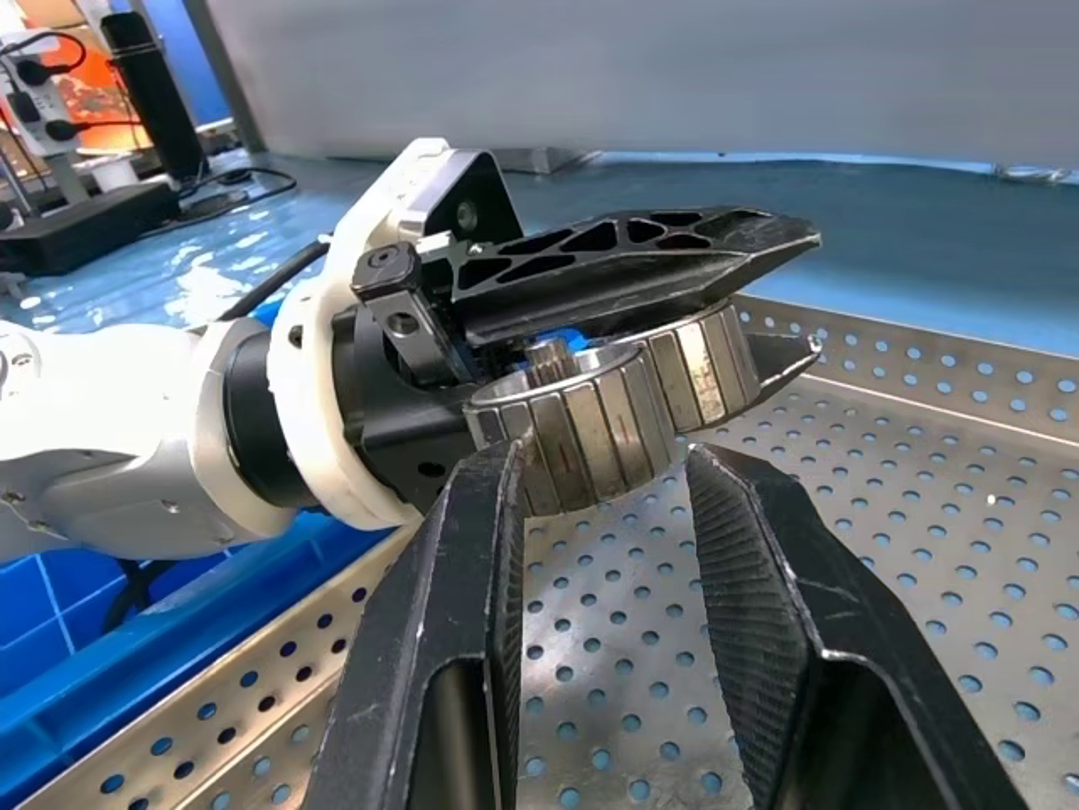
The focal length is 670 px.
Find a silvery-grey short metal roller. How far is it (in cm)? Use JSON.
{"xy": [590, 405], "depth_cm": 10.6}
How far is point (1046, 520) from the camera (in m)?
0.242
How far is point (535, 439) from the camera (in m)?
0.110
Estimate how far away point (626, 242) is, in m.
0.118
